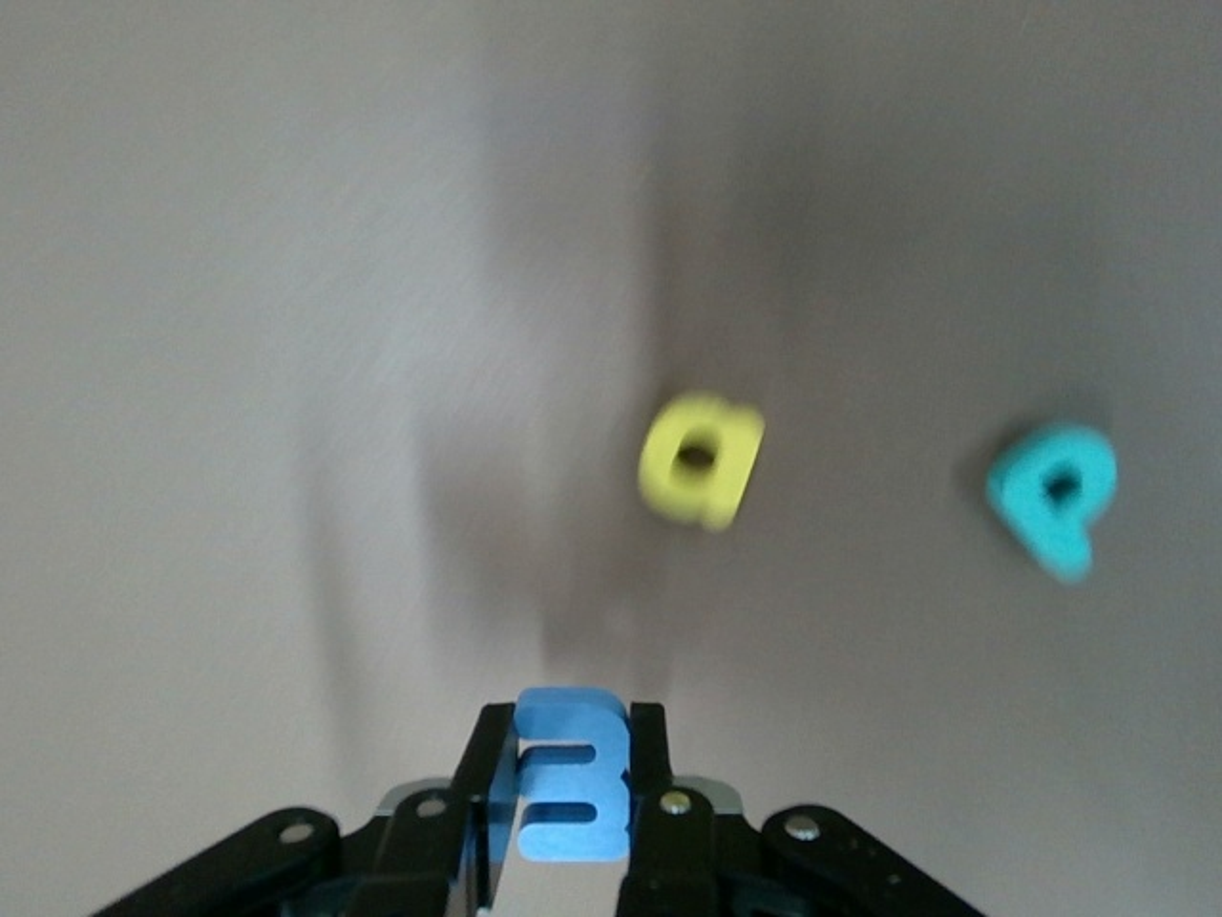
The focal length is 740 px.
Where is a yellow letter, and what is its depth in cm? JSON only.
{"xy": [701, 444], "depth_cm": 17.1}
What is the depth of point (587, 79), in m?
0.153
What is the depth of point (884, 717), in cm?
19.3
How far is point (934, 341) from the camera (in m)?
0.167
